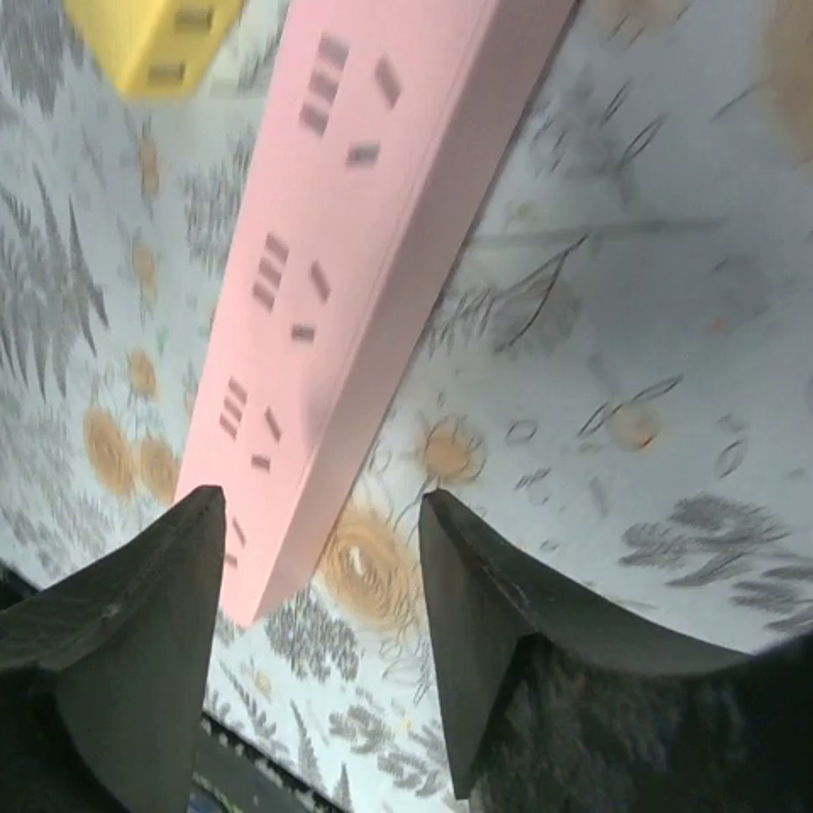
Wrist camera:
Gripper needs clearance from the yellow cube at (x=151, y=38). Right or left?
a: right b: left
a: right
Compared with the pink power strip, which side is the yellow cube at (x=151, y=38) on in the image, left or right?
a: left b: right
a: left
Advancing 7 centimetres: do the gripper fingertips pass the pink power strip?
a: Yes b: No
a: Yes
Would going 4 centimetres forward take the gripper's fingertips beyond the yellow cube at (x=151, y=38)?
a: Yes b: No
b: No
